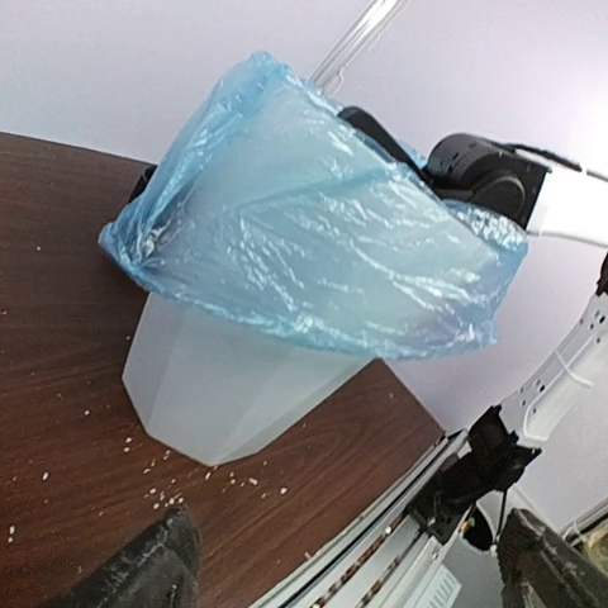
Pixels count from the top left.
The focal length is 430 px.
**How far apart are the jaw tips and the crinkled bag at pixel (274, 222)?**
That's about 5.8 inches.

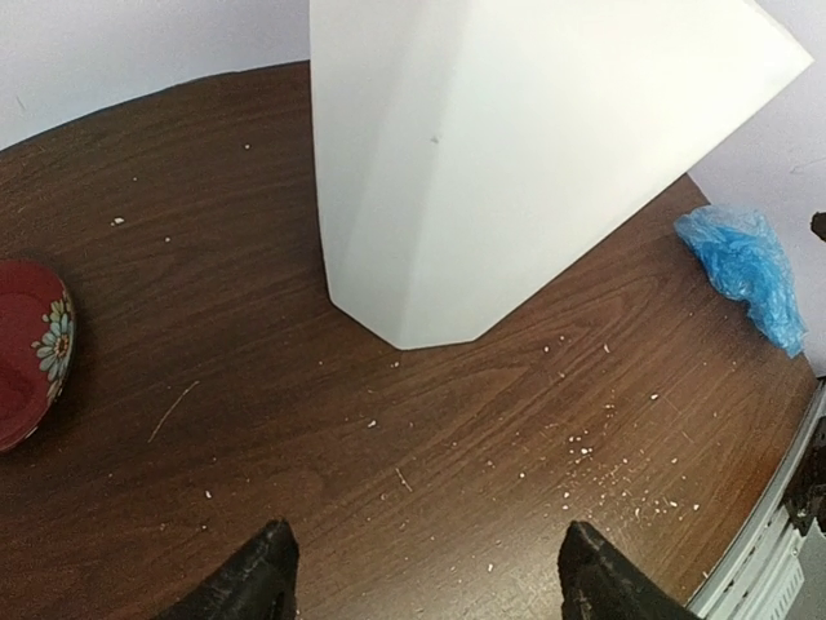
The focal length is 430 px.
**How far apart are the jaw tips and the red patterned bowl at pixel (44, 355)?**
That's about 12.2 inches.

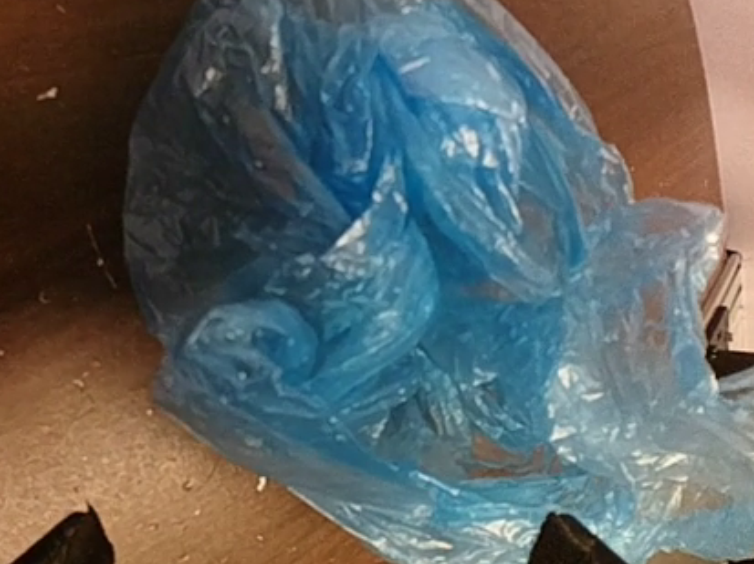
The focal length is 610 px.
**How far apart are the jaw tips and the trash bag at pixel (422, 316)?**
That's about 1.9 inches.

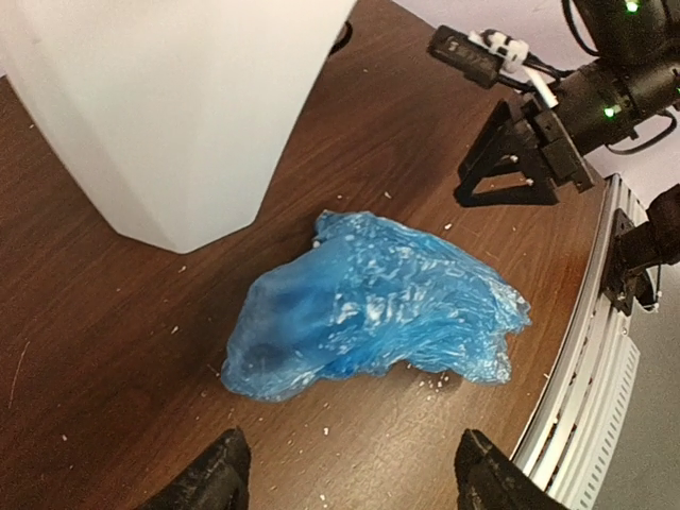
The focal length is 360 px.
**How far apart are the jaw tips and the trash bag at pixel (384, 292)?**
That's about 4.3 inches.

